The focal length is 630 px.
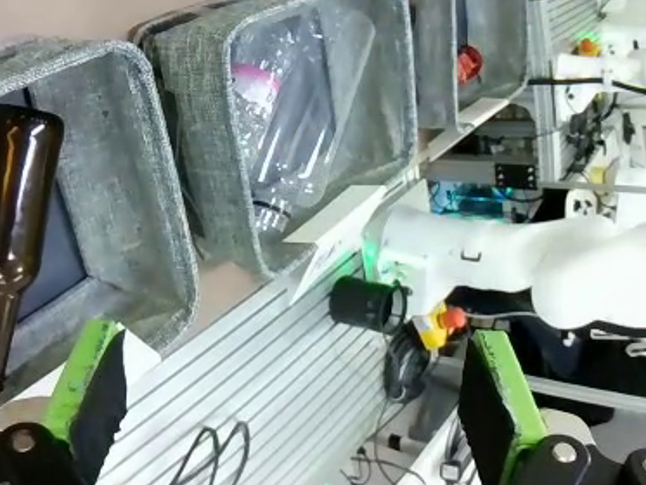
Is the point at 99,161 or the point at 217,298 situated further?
the point at 217,298

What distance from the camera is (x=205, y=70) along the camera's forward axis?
1.441 ft

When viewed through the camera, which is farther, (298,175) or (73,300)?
(298,175)

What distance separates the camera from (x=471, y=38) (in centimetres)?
96.0

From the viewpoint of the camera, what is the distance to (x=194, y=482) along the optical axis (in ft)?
2.632

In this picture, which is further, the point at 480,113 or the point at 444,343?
the point at 444,343

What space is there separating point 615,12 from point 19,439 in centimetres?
290.6

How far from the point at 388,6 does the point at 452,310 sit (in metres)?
0.725

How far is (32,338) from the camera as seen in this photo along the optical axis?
1.425ft

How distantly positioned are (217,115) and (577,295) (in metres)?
0.647

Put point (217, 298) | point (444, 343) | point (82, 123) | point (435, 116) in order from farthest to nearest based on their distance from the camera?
point (444, 343), point (435, 116), point (217, 298), point (82, 123)

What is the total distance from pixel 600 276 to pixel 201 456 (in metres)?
0.611

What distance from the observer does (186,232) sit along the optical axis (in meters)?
0.433

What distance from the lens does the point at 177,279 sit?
0.454 meters

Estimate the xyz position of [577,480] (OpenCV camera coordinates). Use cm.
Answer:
(4.3, 4.0, 9.5)

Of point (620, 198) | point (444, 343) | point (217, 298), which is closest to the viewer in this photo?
point (217, 298)

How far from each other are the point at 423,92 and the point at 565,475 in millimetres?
736

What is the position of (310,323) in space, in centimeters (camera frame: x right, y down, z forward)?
(-1.8, 12.6, 97.6)

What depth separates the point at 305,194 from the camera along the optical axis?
660 mm

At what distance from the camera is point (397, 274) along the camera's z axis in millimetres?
1090

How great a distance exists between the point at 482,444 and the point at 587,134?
2273mm

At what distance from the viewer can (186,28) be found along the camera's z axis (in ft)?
1.483

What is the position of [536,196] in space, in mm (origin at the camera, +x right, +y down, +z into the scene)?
(725, -144, 2051)
